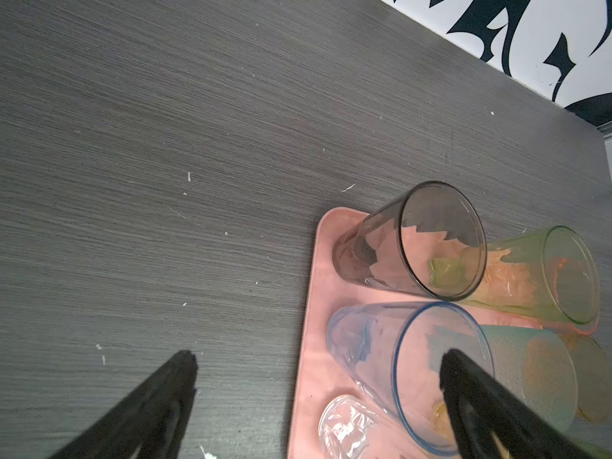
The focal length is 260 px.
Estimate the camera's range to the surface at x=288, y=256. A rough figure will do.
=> About 290mm.
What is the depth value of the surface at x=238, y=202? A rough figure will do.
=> The depth is 283mm.
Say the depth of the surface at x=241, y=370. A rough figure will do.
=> It's roughly 256mm from the lens.
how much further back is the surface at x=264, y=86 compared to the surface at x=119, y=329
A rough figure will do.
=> by 86mm
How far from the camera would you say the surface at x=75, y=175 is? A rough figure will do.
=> The depth is 241mm.
